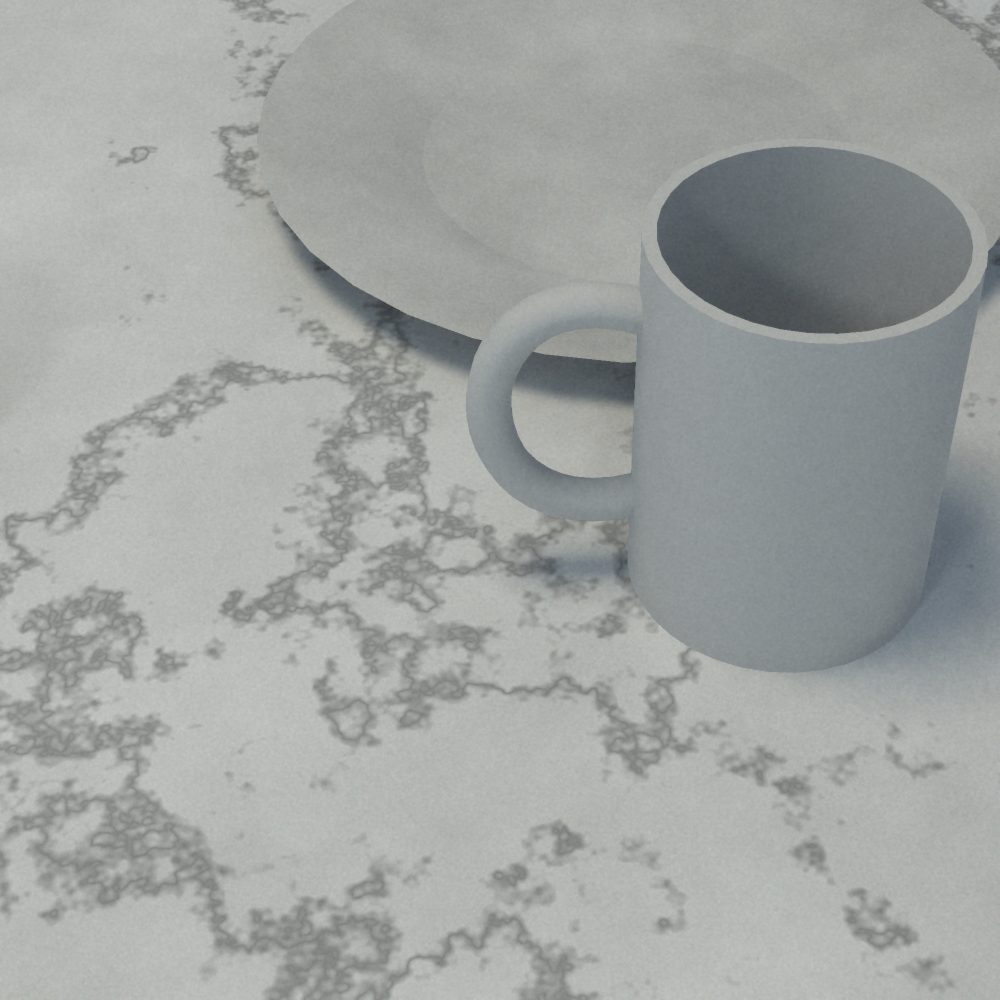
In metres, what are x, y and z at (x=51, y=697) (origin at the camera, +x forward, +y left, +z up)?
(0.430, 0.099, -0.044)

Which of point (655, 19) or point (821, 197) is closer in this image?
point (821, 197)

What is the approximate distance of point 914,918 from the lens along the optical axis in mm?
386

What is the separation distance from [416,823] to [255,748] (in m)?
0.041

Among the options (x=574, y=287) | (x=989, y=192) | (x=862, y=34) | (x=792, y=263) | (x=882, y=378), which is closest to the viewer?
(x=882, y=378)

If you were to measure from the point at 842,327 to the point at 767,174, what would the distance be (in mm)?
45

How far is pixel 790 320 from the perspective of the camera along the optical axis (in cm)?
44.7

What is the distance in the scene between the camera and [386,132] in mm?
576

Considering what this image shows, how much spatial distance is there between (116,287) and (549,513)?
166mm

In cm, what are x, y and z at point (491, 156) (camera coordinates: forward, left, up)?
(57.3, 0.3, 10.1)

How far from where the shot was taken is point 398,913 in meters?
0.388

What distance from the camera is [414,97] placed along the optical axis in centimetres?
59.1

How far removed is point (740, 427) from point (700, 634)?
0.211 feet

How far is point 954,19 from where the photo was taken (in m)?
0.633

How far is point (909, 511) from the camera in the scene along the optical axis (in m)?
0.409

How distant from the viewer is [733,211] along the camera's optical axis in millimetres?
423

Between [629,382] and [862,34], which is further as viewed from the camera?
[862,34]
